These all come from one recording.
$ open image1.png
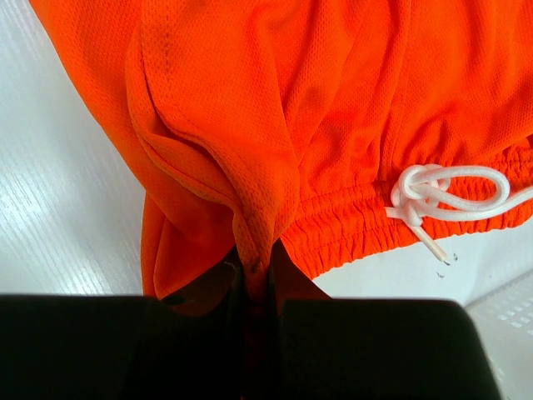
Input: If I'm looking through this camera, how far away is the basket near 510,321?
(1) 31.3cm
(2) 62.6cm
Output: 1
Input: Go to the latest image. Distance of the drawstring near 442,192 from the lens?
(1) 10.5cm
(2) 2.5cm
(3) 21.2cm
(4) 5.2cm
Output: 3
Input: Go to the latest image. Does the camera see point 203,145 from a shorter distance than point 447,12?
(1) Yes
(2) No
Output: 1
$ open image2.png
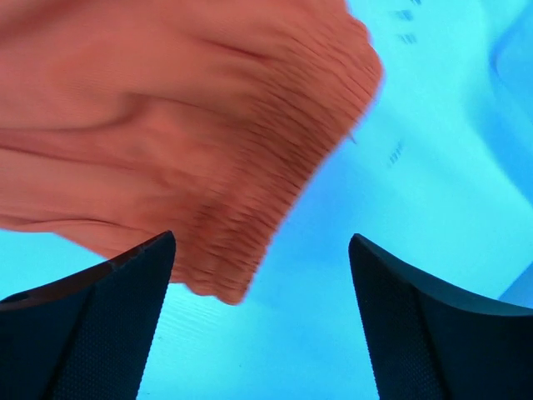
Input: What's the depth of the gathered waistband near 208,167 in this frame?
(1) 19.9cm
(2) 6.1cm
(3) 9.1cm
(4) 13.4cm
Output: 1
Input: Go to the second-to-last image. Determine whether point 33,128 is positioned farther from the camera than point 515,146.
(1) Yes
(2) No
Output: 2
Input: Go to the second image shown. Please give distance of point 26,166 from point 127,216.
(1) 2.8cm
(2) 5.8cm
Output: 2
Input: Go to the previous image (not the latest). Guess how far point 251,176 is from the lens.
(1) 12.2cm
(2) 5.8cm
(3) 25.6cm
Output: 1
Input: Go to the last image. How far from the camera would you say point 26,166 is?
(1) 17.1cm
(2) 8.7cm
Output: 1
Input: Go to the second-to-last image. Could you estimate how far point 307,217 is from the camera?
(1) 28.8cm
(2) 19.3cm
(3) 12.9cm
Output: 2
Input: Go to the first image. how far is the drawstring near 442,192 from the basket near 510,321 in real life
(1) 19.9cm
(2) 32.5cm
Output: 1
